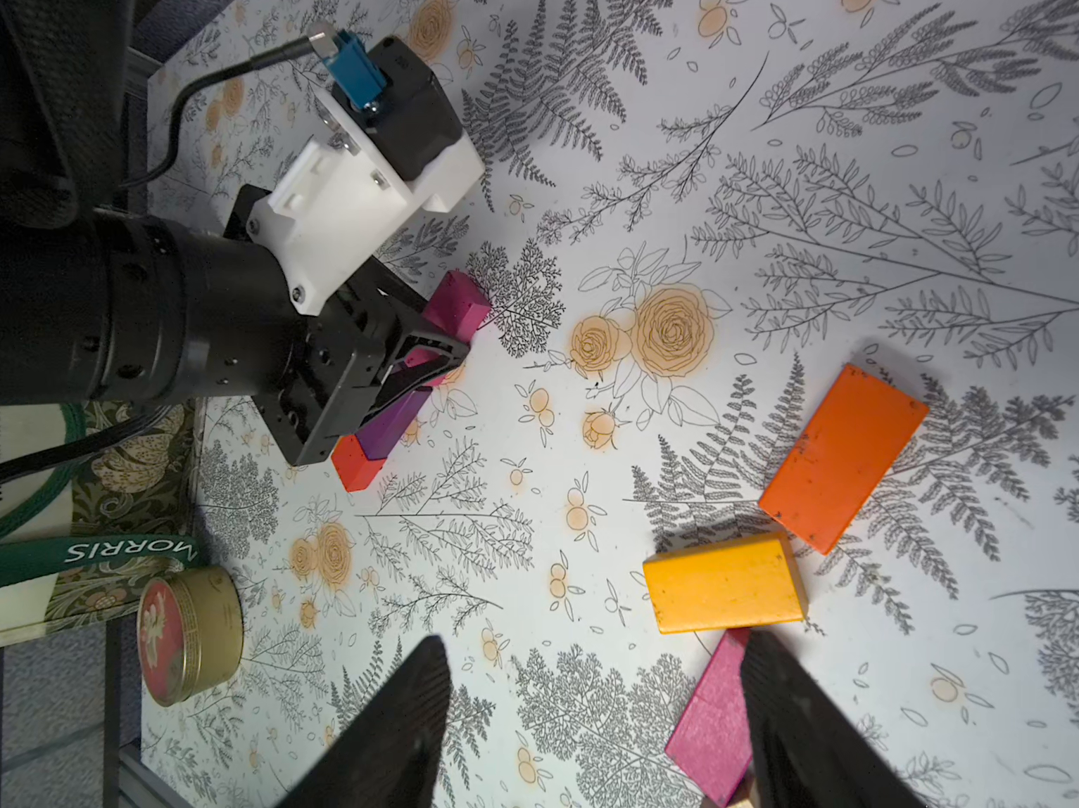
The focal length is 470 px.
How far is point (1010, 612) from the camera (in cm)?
15.7
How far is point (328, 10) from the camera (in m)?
0.363
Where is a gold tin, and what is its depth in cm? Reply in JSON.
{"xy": [188, 626], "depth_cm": 37.5}
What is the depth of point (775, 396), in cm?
19.6
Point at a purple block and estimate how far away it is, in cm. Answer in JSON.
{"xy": [381, 444], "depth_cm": 30.1}
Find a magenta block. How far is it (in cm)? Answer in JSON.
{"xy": [709, 752], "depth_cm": 19.1}
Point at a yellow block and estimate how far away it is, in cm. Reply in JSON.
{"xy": [719, 585], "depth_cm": 19.1}
